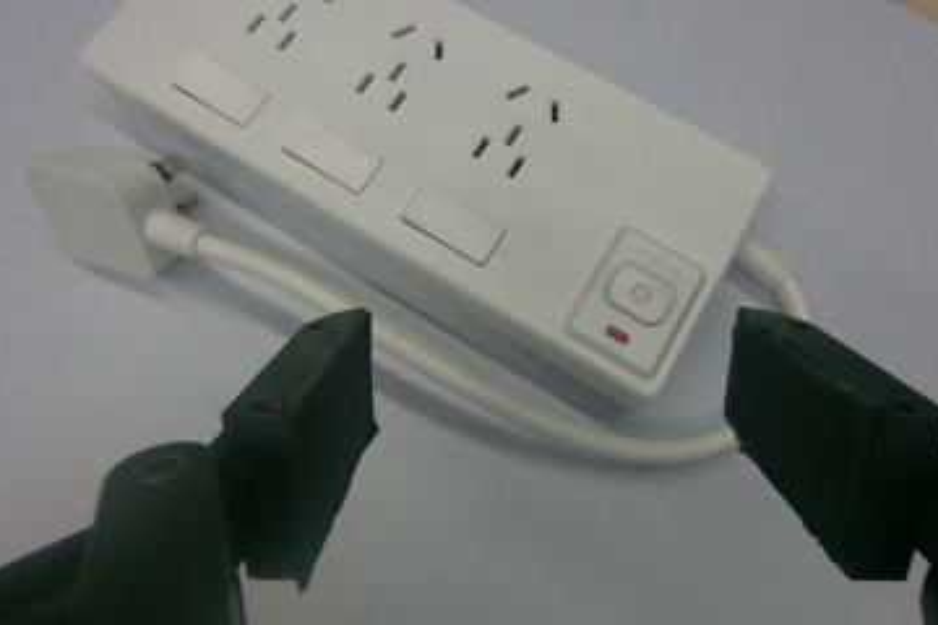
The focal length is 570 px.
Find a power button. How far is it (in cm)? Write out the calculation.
Pixel: (639, 292)
Edge pixels: (615, 279), (669, 311)
Size in pixels = sqrt((669 - 615)^2 + (311 - 279)^2) = 63 px
True size ≈ 1.8 cm
Depth = focal length * true size / size in pixels = 570 * 1.8 / 63 = 16.3 cm
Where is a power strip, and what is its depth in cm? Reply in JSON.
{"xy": [548, 207], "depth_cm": 17.0}
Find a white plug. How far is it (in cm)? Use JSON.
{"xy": [100, 188], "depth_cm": 15.6}
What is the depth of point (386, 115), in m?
0.178
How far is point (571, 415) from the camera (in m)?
0.179
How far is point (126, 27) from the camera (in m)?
0.185
